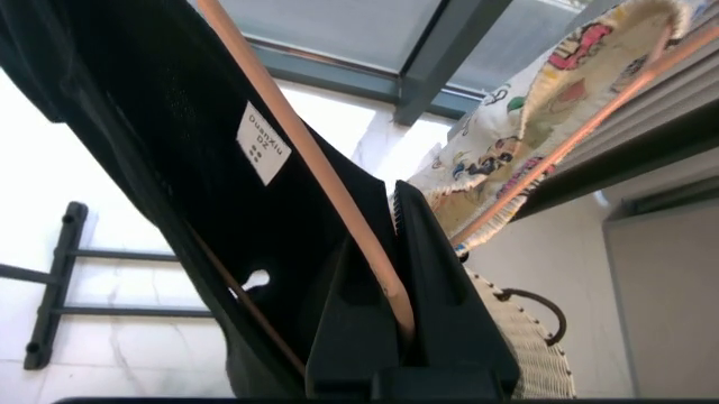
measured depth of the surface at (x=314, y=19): 109 cm.
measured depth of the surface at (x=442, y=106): 129 cm.
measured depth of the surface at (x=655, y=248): 123 cm.
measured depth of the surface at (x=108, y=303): 93 cm.
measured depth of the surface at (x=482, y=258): 121 cm.
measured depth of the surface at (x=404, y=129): 129 cm.
